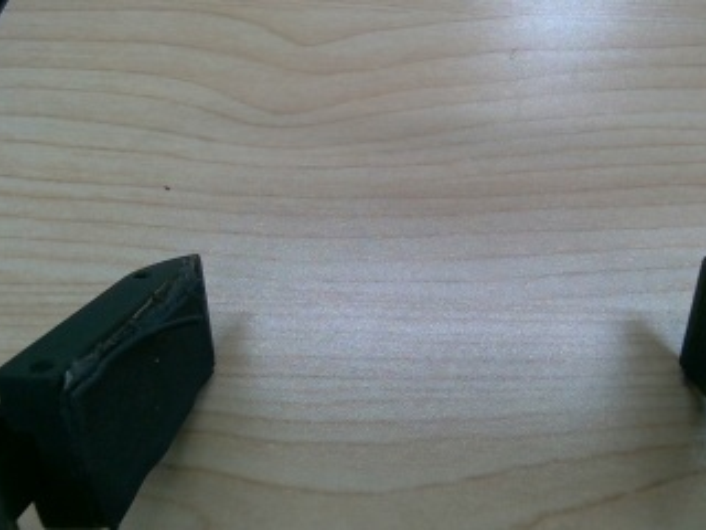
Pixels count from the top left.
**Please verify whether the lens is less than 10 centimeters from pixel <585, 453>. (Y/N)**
Y

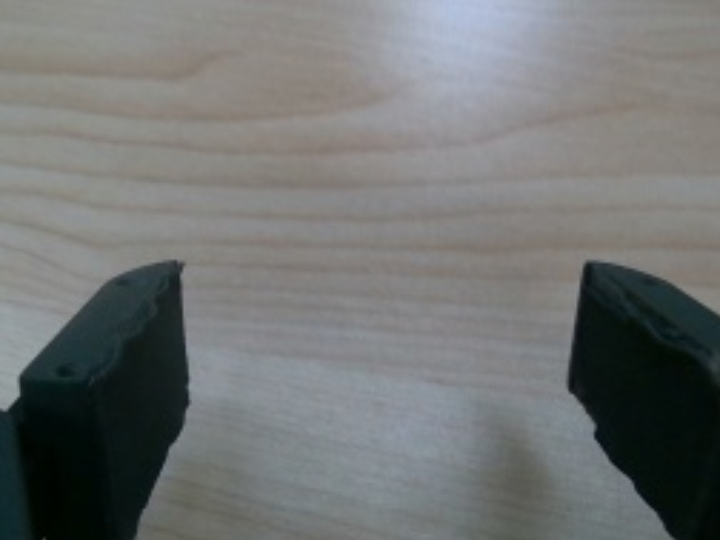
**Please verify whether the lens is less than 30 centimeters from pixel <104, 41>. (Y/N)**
Y

